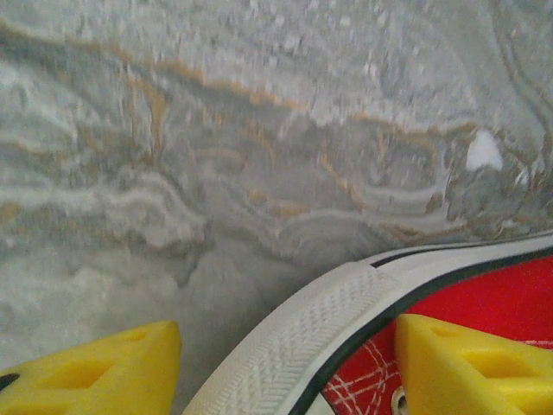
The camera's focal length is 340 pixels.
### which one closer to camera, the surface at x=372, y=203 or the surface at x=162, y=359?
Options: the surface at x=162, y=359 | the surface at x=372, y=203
the surface at x=162, y=359

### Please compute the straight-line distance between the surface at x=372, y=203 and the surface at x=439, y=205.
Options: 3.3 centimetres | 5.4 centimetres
3.3 centimetres

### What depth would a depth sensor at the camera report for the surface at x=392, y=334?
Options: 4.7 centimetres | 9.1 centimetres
9.1 centimetres

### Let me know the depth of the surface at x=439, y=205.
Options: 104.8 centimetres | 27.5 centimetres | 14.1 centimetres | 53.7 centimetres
14.1 centimetres

